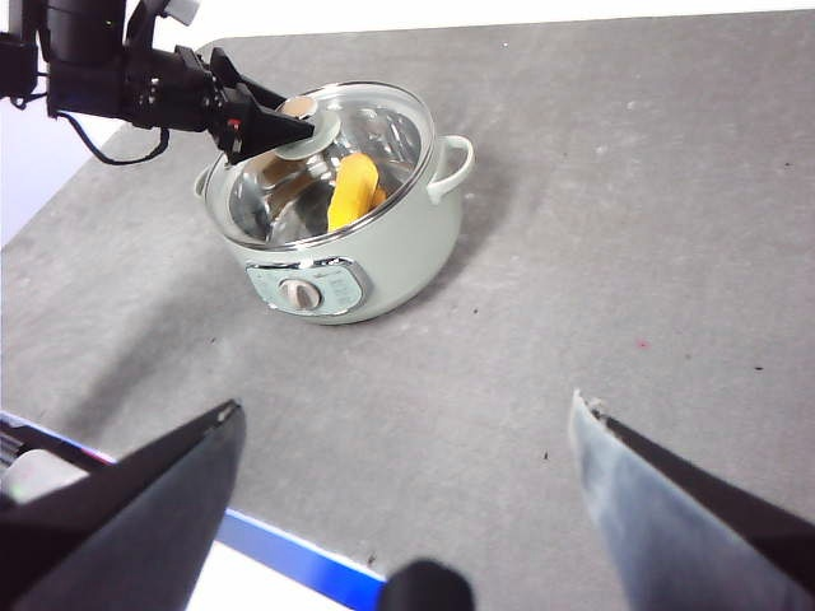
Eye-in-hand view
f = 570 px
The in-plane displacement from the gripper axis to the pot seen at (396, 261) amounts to 20 mm to the left and 83 mm down.
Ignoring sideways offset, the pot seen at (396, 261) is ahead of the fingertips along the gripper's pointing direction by 404 mm.
